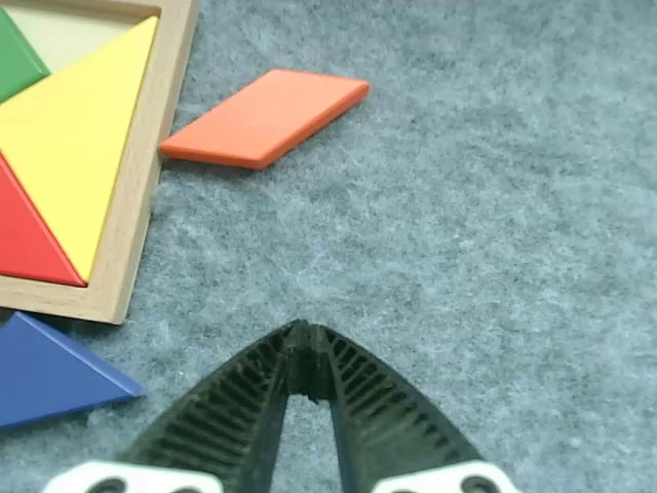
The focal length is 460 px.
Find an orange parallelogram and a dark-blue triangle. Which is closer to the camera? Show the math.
Orange parallelogram: at (265, 115), depth ≈ 15.8 cm
Dark-blue triangle: at (51, 375), depth ≈ 13.8 cm
Depths: 13.8 < 15.8
Answer: dark-blue triangle
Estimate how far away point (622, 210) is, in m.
0.17
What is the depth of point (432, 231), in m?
0.16
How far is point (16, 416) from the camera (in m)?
0.14
